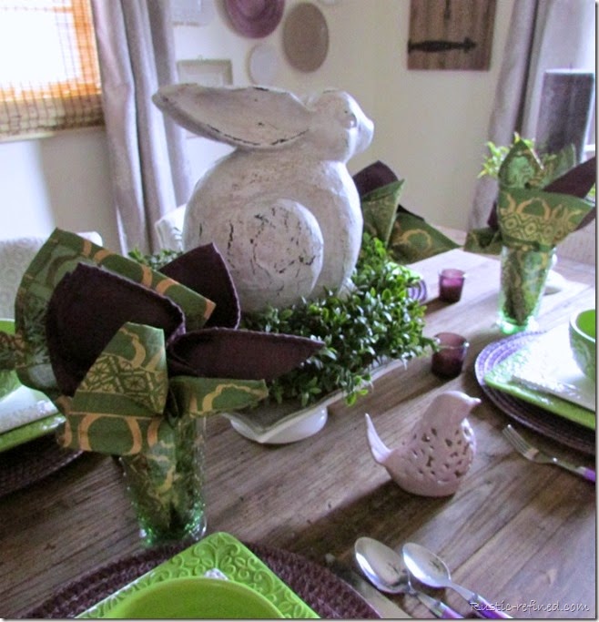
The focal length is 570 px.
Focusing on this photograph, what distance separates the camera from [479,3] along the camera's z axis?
2.17m

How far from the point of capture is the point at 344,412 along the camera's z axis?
2.33 feet

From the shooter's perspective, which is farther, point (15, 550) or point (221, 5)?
point (221, 5)

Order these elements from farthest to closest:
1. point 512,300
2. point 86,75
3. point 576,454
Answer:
point 86,75 > point 512,300 > point 576,454

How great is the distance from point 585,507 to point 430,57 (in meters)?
2.26

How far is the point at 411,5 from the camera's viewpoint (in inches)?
94.9

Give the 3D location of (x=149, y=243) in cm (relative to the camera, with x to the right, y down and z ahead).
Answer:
(-54, -24, 207)

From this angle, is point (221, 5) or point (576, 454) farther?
point (221, 5)

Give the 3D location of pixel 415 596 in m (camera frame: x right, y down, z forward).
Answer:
(0.09, 0.23, 0.47)

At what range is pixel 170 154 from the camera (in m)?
2.04

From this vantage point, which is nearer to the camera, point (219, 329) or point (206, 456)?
point (219, 329)

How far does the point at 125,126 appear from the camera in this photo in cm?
185

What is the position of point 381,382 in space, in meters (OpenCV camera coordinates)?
(0.11, 0.10, 0.77)

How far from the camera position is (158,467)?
1.46 ft

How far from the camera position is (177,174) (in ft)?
6.79

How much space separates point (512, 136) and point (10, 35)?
66.6 inches

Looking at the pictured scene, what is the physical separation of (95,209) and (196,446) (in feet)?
5.76

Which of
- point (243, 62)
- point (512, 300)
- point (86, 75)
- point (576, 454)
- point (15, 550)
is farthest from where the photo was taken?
point (243, 62)

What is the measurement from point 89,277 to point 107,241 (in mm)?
1835

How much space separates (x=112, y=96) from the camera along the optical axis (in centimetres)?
182

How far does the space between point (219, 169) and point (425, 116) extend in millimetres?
2124

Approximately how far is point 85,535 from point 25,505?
3.2 inches

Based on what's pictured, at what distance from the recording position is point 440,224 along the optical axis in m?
2.65
